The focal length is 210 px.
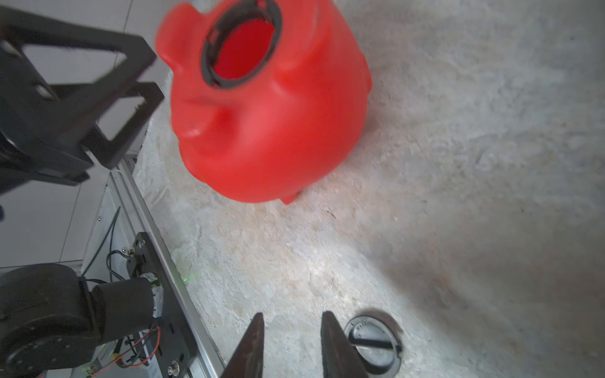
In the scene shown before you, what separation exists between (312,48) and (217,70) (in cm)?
5.4

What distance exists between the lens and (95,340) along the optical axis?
8.39 inches

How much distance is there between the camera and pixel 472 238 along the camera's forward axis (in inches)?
4.60

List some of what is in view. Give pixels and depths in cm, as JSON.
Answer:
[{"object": "round black plug", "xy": [375, 343], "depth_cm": 14.0}]

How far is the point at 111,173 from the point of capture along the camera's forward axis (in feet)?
1.495

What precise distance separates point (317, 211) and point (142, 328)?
10.30 inches

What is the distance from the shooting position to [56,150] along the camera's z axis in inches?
4.82

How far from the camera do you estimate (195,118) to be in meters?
0.085

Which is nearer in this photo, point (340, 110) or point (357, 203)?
point (340, 110)

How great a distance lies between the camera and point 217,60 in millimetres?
105

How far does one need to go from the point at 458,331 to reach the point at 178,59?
199 mm

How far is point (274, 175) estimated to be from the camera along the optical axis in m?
0.106

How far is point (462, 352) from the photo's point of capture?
115 millimetres

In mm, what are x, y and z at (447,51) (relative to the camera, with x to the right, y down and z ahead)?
(96, -85, 131)

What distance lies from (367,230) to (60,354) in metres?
0.291

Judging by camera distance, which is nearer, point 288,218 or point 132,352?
point 288,218

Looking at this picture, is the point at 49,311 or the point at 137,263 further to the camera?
the point at 137,263

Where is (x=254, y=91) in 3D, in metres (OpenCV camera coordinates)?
(-0.016, -0.041, 0.086)
